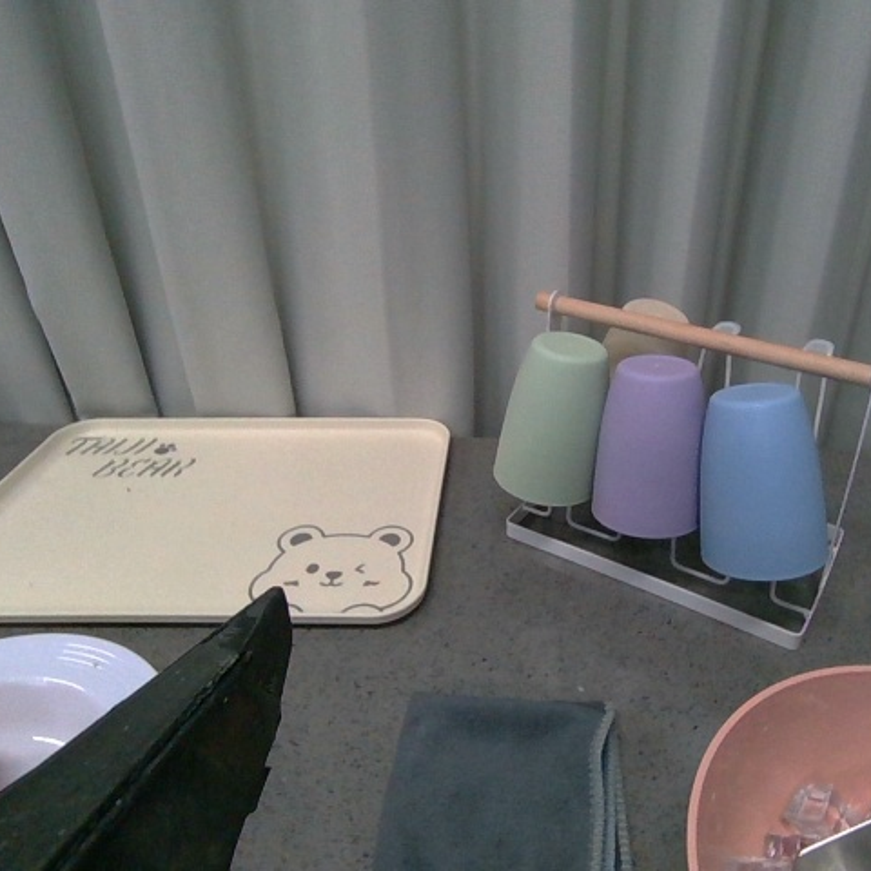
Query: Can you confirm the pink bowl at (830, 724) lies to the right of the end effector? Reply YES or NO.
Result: YES
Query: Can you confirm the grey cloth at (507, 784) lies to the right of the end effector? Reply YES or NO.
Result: NO
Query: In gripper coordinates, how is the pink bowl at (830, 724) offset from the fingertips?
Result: 14 cm right; 21 cm down; 15 cm forward
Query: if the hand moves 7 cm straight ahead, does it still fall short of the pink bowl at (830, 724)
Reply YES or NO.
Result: YES
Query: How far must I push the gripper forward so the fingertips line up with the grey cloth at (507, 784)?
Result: 16 cm
